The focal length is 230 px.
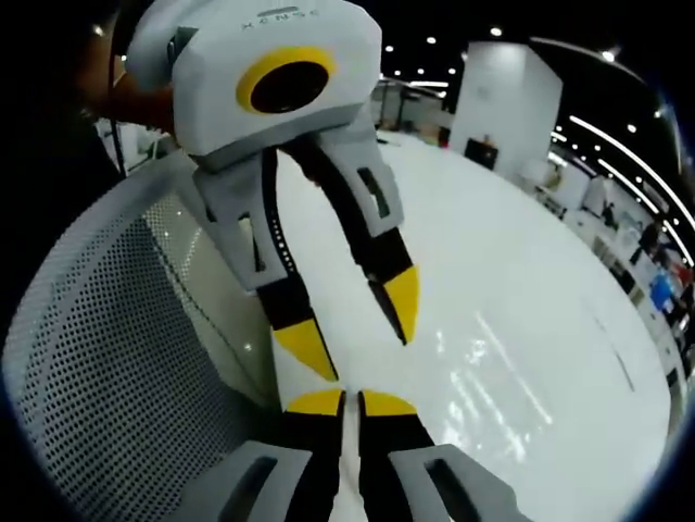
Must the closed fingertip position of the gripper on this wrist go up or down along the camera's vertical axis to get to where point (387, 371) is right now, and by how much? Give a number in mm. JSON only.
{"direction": "down", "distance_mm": 25}

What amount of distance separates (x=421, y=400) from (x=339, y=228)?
0.257m

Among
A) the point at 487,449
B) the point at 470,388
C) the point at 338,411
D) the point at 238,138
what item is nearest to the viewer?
the point at 238,138

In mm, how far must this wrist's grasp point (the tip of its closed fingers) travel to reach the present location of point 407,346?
90

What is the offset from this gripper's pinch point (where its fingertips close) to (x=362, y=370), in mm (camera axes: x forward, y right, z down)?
(56, 0, 23)

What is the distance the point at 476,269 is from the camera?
1.013ft

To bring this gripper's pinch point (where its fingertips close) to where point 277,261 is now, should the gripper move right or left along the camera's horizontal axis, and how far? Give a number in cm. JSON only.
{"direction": "left", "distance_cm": 4.4}

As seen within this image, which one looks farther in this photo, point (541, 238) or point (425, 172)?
point (425, 172)

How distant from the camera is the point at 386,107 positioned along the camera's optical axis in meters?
4.010

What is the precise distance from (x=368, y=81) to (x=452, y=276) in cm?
27.3

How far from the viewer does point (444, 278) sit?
0.927 feet

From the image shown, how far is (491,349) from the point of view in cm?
20.7

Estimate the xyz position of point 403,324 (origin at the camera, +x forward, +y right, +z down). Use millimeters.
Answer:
(126, 31, 26)

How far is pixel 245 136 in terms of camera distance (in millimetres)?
65

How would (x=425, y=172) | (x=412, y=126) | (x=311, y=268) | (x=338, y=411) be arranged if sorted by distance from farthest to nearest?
(x=412, y=126) → (x=425, y=172) → (x=311, y=268) → (x=338, y=411)

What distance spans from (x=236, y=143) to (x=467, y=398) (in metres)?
0.239

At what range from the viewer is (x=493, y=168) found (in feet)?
6.367

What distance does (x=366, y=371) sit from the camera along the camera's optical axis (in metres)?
0.183

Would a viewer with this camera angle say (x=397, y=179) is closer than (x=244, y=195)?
No

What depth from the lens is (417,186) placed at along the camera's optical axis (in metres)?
0.537

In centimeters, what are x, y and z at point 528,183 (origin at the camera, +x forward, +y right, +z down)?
(181.9, 201.0, -105.5)

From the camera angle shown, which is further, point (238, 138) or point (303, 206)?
point (303, 206)

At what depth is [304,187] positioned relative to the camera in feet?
1.462

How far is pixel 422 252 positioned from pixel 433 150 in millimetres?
1124

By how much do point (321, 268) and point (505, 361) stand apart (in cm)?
23.9

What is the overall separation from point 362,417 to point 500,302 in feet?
0.885

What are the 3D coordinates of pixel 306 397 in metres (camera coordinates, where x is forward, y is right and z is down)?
(0.095, -0.019, 0.055)
